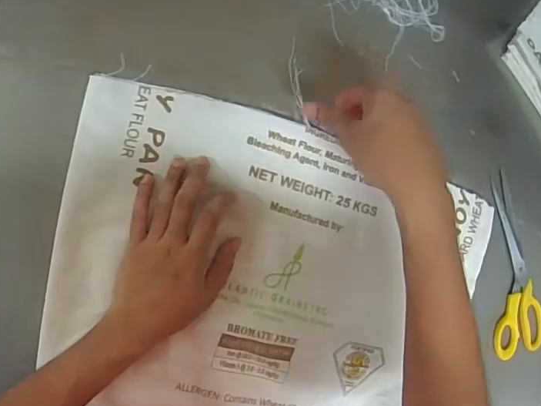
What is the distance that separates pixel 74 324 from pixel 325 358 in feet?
0.861

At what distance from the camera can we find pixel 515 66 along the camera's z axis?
0.526 metres

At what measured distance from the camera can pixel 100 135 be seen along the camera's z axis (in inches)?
16.33

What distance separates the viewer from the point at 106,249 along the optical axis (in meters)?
0.424

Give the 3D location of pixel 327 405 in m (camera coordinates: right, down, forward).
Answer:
(0.070, 0.219, 0.489)

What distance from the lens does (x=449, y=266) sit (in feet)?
1.090

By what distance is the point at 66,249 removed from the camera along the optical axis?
16.16 inches

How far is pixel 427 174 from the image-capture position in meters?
0.338

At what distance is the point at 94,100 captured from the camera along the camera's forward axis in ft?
1.348

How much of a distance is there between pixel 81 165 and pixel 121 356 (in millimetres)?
179

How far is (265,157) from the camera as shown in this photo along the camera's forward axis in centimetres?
45.6

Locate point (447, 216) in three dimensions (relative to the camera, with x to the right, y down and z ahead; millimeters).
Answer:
(134, 4, 342)

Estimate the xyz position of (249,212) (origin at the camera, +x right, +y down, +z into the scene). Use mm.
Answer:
(-20, 9, 454)

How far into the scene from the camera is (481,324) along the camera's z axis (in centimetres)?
52.7

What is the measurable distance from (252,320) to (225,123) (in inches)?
7.65
